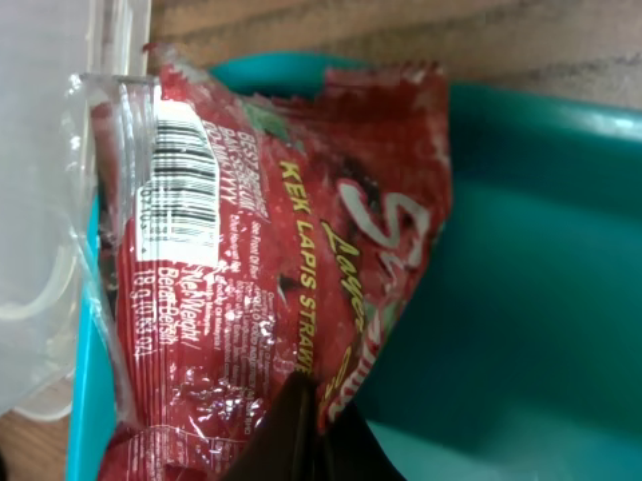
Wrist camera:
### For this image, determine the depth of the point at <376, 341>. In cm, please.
approximately 7.4 centimeters

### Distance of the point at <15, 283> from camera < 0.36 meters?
yep

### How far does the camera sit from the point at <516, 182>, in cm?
approximately 8.7 centimeters

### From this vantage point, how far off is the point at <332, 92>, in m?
approximately 0.084 meters

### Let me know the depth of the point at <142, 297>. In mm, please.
approximately 83 millimeters

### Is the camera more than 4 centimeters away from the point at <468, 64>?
yep

